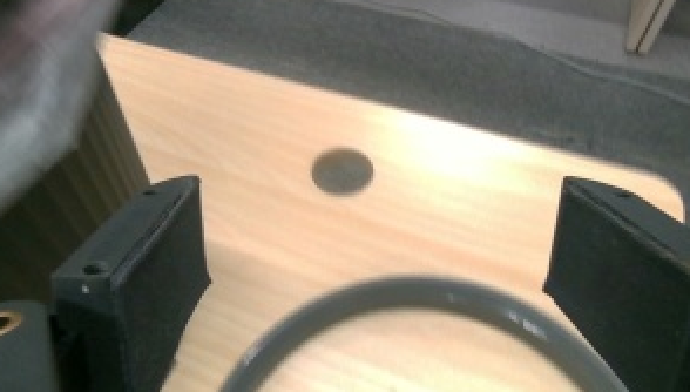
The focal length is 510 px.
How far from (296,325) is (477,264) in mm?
133

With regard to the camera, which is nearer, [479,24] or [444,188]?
[444,188]

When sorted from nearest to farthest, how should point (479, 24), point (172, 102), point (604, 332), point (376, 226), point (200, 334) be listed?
point (604, 332)
point (200, 334)
point (376, 226)
point (172, 102)
point (479, 24)

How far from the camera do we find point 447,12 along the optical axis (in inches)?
63.85

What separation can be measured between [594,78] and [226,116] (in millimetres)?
1284

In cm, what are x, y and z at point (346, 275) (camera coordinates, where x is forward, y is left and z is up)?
(35.4, -0.1, -5.4)

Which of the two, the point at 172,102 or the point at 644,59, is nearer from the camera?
the point at 172,102

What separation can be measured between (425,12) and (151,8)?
90.0 cm

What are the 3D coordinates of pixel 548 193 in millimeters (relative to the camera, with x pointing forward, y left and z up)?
(394, -155, 2)

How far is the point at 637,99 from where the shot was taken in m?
1.368

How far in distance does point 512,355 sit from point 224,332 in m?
0.181

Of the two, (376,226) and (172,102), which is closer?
(376,226)

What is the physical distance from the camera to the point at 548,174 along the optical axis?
0.405m

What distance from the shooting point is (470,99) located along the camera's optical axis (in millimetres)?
1372

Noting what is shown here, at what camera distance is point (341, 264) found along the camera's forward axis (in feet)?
1.181

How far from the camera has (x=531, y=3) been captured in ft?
5.409

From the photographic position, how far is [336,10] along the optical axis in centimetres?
163.3

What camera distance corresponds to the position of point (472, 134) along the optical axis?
433 mm

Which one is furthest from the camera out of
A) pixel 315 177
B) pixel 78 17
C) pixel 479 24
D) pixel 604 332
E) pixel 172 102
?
pixel 479 24

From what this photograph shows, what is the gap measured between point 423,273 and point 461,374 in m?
0.070

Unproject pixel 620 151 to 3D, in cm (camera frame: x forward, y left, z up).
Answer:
(125.9, -67.4, 11.0)

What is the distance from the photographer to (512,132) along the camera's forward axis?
129.9 centimetres

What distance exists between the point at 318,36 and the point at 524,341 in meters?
1.367
